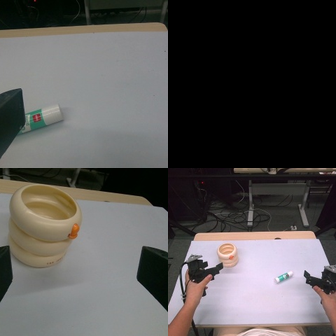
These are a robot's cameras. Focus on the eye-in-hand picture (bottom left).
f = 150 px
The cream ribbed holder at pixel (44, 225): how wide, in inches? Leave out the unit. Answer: 3.9
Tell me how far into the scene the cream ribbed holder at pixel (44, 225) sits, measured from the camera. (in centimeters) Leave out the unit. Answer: 18.4
